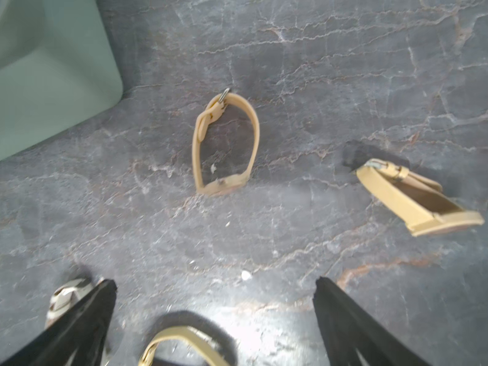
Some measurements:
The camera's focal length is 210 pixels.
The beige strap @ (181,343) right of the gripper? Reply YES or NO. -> NO
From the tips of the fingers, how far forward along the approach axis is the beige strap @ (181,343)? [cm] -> 3.3
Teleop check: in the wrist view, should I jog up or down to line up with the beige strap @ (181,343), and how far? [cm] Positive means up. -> -10.9
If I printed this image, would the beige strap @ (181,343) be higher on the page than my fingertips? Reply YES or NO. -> NO
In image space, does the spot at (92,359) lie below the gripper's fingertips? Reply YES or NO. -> YES
